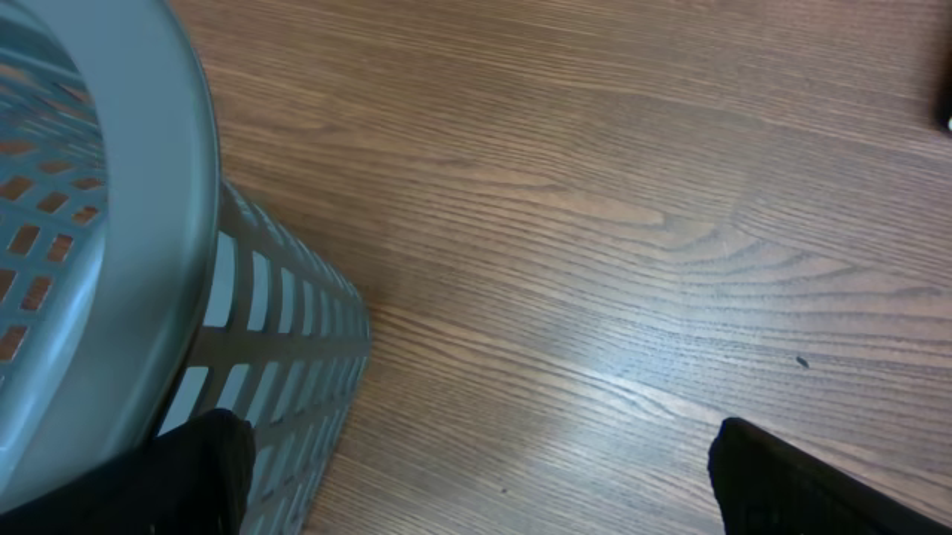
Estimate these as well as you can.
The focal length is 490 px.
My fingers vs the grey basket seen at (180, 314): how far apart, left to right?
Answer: Left by 5 cm
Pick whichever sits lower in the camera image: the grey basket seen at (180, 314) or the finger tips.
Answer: The finger tips
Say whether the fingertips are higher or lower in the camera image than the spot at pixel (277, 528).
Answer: Higher
